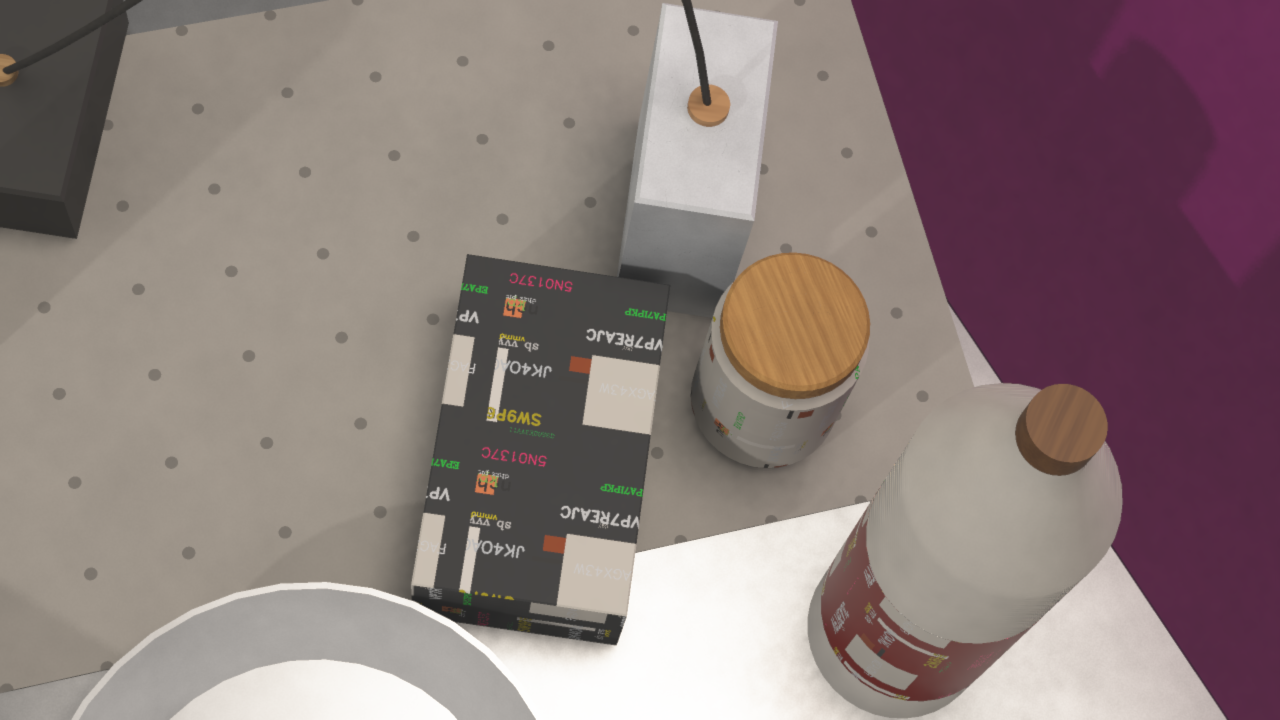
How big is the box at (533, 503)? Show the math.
Actual size ≈ 17.5 cm
Edge pixels: (514, 630), (569, 270)
Size in the image = √((569 − 514)² + (630 − 270)²) = 364 px
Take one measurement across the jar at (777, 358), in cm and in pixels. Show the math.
Actual size ≈ 7.2 cm
Edge pixels: (710, 325), (849, 394)
Size in the image = √((849 − 710)² + (394 − 325)²) = 155 px
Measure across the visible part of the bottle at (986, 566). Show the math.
Actual size ≈ 8.7 cm
Edge pixels: (893, 468), (1037, 620)
Size in the image = √((1037 − 893)² + (620 − 468)²) = 209 px
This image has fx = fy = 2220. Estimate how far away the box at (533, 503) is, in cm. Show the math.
Depth = focal length × actual size ÷ size in the image = 2220 × 17.5 ÷ 364 = 106.7 cm
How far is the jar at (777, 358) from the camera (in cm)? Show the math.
Depth = focal length × actual size ÷ size in the image = 2220 × 7.2 ÷ 155 = 103.1 cm
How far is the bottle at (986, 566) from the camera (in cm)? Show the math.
Depth = focal length × actual size ÷ size in the image = 2220 × 8.7 ÷ 209 = 92.4 cm
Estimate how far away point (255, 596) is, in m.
1.024
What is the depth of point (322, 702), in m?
1.050
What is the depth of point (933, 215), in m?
1.606
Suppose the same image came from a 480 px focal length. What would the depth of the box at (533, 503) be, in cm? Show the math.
Depth = focal length × actual size ÷ size in the image = 480 × 17.5 ÷ 364 = 23.1 cm
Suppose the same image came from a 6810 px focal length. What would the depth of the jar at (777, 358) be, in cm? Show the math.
Depth = focal length × actual size ÷ size in the image = 6810 × 7.2 ÷ 155 = 316.3 cm
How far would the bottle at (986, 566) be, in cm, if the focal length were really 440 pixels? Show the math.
Depth = focal length × actual size ÷ size in the image = 440 × 8.7 ÷ 209 = 18.3 cm
